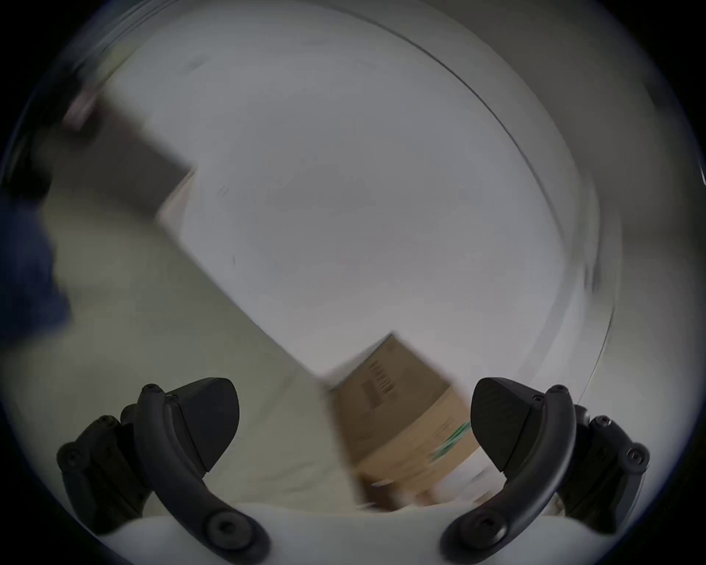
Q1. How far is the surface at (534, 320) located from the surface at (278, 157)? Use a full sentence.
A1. The Euclidean distance from the surface at (534, 320) to the surface at (278, 157) measures 97.2 inches.

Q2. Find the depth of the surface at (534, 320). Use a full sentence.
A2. From the lens, the surface at (534, 320) is about 58.9 inches away.

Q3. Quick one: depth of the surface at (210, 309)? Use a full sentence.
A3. Measured from the camera, the surface at (210, 309) is 28.3 inches away.

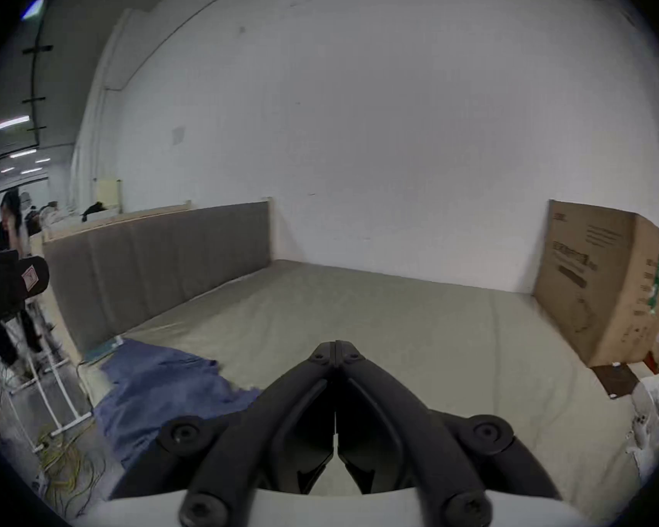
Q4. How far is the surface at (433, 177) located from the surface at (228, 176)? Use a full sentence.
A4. The Euclidean distance from the surface at (433, 177) to the surface at (228, 176) measures 49.8 inches.

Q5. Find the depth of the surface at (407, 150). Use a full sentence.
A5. From the lens, the surface at (407, 150) is about 35.0 inches away.

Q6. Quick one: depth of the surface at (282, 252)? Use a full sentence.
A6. Measured from the camera, the surface at (282, 252) is 52.0 inches away.

